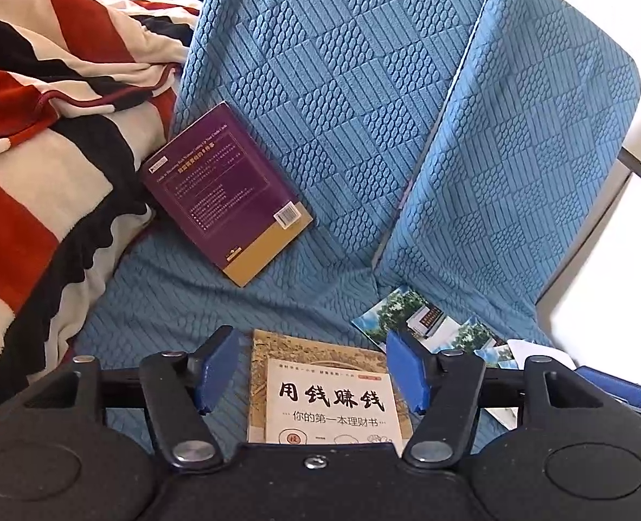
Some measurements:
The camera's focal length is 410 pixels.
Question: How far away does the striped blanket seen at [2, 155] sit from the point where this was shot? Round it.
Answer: Around 30 centimeters

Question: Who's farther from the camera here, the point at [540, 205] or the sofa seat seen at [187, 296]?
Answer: The point at [540, 205]

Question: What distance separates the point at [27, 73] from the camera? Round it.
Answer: Around 39 centimeters

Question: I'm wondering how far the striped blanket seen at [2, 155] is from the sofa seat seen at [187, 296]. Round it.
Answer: Around 29 centimeters

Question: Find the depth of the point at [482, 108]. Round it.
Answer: Around 53 centimeters

